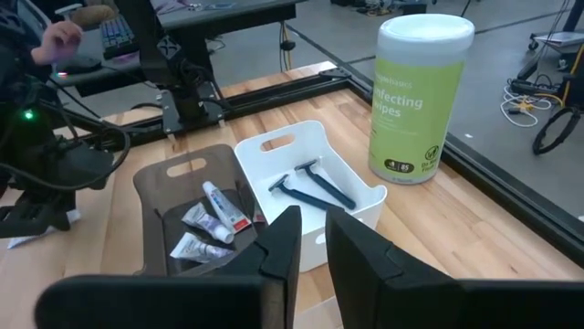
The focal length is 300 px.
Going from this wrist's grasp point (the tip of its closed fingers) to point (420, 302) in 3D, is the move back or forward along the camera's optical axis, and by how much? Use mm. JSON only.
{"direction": "back", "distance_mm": 64}

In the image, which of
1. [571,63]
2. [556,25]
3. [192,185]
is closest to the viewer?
[192,185]

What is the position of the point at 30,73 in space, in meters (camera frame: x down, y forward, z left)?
(-0.105, 0.332, 0.293)

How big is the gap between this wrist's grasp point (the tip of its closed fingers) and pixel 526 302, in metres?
0.08

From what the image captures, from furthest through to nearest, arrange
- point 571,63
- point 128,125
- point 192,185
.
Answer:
point 571,63 > point 128,125 > point 192,185

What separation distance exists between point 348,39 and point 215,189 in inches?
140.11

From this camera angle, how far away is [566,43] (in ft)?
7.48

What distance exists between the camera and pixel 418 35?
32.6 centimetres

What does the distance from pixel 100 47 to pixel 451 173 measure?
1.05 meters

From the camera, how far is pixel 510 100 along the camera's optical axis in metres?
2.13

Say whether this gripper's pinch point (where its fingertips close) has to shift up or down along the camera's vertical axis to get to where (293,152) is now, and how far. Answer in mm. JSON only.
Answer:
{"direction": "up", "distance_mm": 41}

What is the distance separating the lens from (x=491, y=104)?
213.7cm

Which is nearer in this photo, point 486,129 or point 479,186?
point 479,186

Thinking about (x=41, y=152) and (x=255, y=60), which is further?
(x=255, y=60)

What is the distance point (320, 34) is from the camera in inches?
149.03

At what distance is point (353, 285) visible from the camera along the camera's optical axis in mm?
73

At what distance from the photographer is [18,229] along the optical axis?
32.6 centimetres

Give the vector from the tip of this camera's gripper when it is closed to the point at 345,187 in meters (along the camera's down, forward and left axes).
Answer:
(0.012, 0.318, -0.070)

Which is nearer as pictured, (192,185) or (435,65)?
(435,65)

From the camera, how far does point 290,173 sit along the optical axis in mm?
477

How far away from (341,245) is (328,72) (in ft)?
2.32

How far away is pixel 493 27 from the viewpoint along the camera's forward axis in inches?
127.87

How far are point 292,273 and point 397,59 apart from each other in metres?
0.33

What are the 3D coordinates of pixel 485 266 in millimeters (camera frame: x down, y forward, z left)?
(114, 334, -224)

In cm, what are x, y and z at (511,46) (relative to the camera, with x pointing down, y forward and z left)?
(-117.7, 287.2, -217.9)

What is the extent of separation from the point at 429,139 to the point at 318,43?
11.308ft

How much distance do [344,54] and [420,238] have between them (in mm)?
3136
